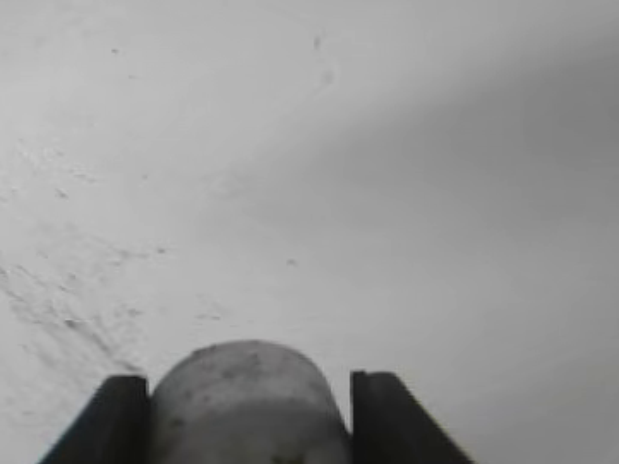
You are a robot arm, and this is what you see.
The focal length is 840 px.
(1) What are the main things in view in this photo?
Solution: a rounded grey object, two dark gripper fingers, a pale marked surface
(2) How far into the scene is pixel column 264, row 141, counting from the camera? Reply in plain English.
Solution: 24.7 centimeters, roughly.
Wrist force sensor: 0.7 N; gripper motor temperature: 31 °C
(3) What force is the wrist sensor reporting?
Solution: The wrist force sensor is reporting 0.7 N.
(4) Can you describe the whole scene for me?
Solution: A pale, mostly bare surface fills the view, with scattered dark specks and smudges on the left and a soft shadow on the right. At the bottom edge, a rounded, mottled grey object sits between two dark gripper fingers. The image is blurry and has almost no colour.
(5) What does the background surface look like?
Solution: pale grey-white, with dark specks and smudges
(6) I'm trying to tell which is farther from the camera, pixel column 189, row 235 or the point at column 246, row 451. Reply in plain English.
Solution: Pixel column 189, row 235, I'd say.
